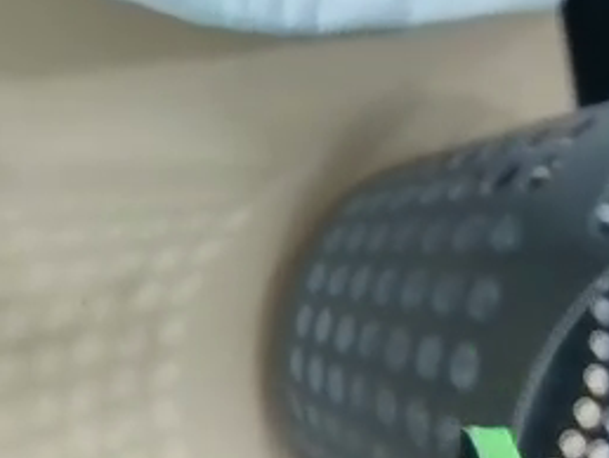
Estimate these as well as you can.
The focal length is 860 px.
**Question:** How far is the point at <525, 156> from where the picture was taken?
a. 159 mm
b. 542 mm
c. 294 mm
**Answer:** c. 294 mm

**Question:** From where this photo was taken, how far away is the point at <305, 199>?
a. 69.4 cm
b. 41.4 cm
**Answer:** b. 41.4 cm

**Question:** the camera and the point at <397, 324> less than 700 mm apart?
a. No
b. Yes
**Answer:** b. Yes

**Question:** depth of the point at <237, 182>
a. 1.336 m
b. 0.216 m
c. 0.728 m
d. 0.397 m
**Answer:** d. 0.397 m

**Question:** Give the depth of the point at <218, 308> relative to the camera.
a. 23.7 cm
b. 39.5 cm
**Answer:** b. 39.5 cm

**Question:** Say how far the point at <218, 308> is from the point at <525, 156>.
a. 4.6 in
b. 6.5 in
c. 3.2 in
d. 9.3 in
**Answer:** b. 6.5 in

